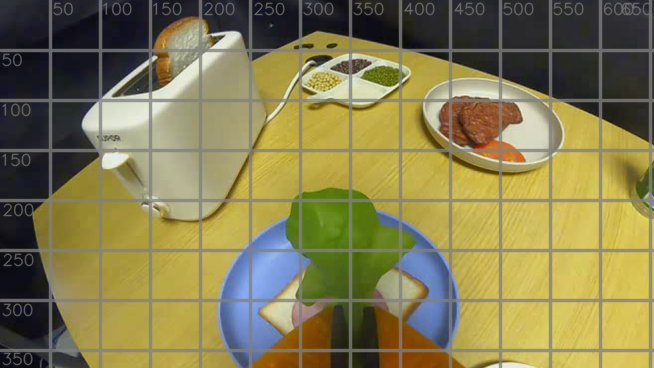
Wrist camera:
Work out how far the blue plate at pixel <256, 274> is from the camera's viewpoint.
roughly 27.6 centimetres
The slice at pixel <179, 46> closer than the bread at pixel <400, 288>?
no
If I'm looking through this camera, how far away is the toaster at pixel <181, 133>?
roughly 27.4 centimetres
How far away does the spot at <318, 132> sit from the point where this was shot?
roughly 43.5 centimetres
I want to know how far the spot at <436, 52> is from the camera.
roughly 59.1 centimetres
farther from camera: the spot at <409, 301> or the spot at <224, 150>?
the spot at <224, 150>
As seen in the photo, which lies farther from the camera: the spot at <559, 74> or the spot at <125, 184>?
the spot at <559, 74>
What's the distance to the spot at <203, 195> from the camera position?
roughly 32.4 centimetres
